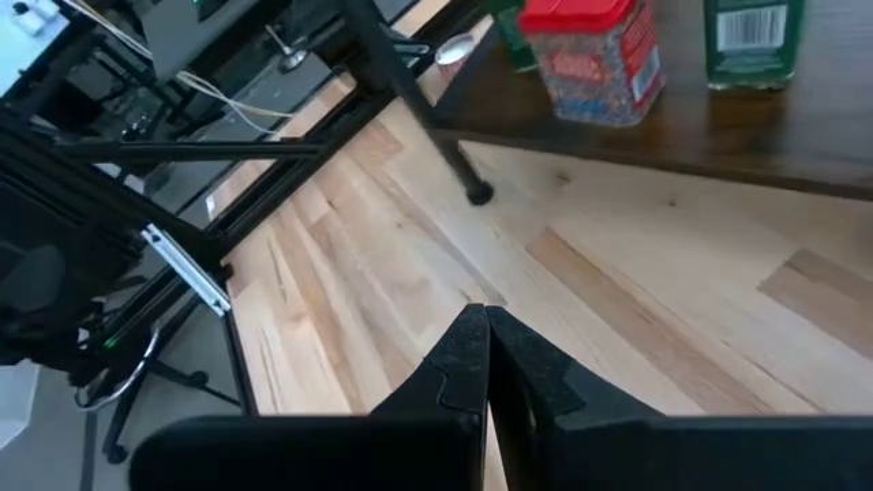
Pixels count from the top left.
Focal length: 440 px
Sideways, where's the red boxy spice container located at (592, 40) compared to the fingertips?
[1] 2.8 in to the right [2] 2.8 in to the left

1

Please tell me how far I should go up or down in the gripper's own frame to center on the red boxy spice container.
[1] 3.1 in up [2] 3.1 in down

1

Robot, how far forward along the gripper's axis is the green-lidded jar located at (753, 26) from your fingertips?
[1] 6.4 in [2] 26.9 in [3] 3.1 in [4] 13.1 in

1

does the gripper need to shift left to line up with the green-lidded jar located at (753, 26)
[1] No [2] Yes

1

Quick check: fingertips to the red boxy spice container, along the approach axis, how far?
[1] 3.4 in [2] 13.6 in [3] 6.8 in [4] 27.1 in

3

